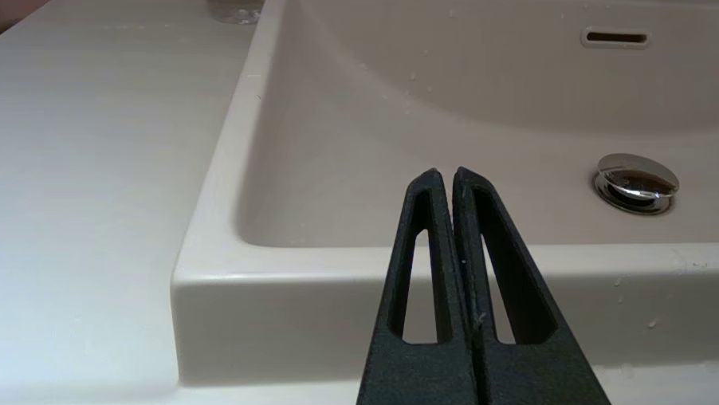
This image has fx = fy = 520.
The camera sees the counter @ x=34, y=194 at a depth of 31 centimetres.
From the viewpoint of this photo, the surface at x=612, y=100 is 49 centimetres away.
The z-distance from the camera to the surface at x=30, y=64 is 43 centimetres.
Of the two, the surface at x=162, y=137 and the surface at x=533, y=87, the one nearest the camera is the surface at x=162, y=137.
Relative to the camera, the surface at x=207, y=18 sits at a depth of 51 centimetres.
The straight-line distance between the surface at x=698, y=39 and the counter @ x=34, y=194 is 55 centimetres.
